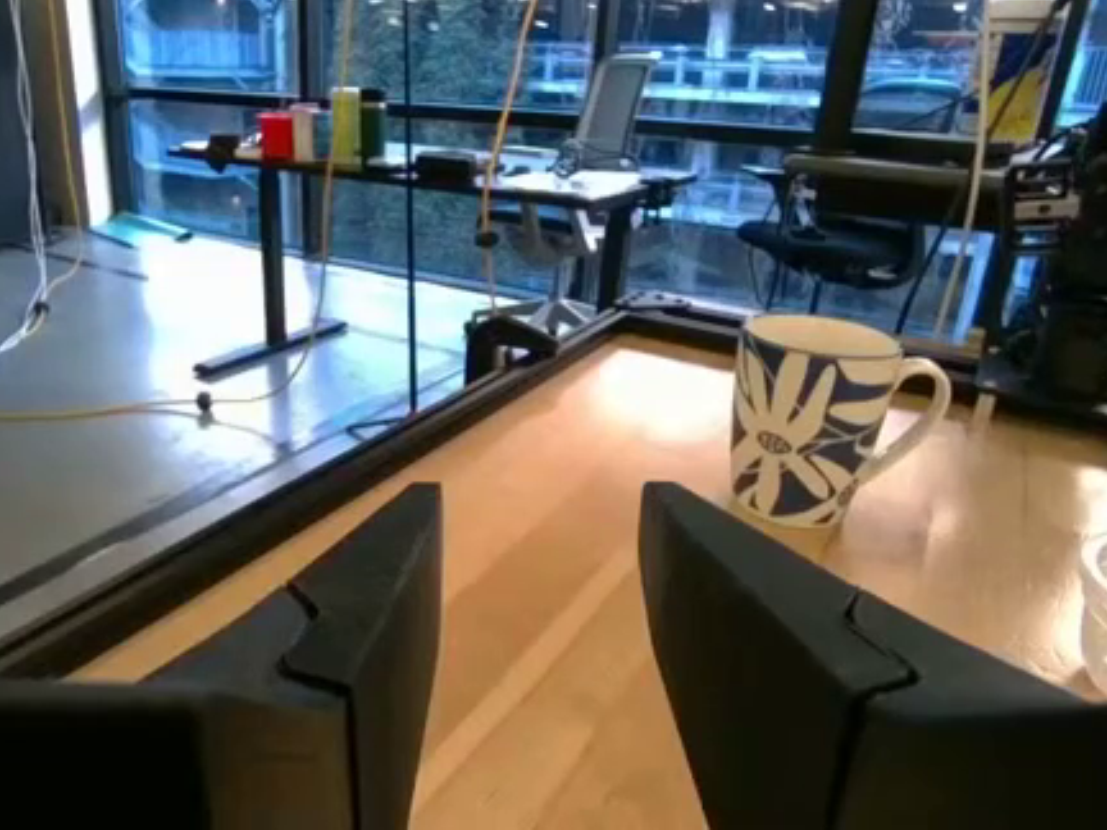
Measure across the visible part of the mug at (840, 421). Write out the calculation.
Physical size ≈ 11.8 cm
Opposite edges: (834, 524), (846, 322)
Apparent size = √((846 − 834)² + (524 − 322)²) = 202 px
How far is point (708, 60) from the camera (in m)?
3.09
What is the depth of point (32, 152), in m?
4.13
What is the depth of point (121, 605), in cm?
37.5
